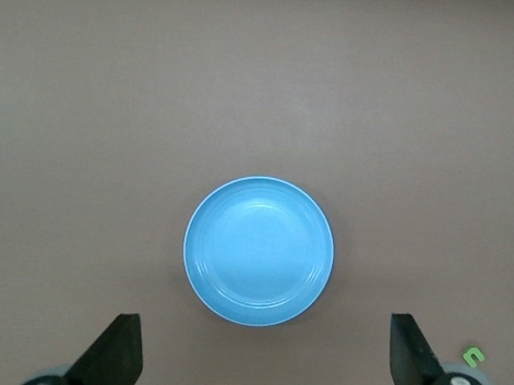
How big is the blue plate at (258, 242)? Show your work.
Real span ≈ 19.8 cm
Edges: (183, 251), (332, 251)
Span in the image = 332 - 183 = 149 px
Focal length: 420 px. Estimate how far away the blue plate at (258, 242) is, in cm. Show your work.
Depth = focal length · real span / span in the image = 420 · 19.8 / 149 = 55.8 cm
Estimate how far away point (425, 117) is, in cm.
58.9
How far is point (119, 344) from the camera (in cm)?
13.1
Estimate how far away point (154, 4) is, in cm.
58.8
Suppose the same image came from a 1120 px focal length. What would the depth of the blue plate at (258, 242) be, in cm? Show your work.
Depth = focal length · real span / span in the image = 1120 · 19.8 / 149 = 148.8 cm
